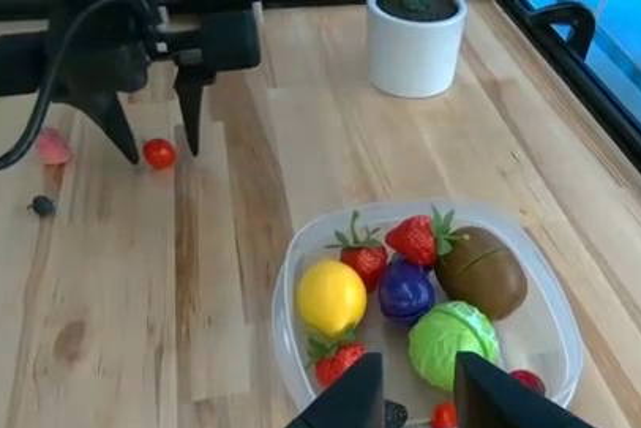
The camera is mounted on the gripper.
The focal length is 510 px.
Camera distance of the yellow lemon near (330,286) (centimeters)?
31.1 cm
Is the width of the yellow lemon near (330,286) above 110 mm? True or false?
false
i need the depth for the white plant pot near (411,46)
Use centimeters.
48.2 cm
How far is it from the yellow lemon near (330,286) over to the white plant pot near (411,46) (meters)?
0.291 m
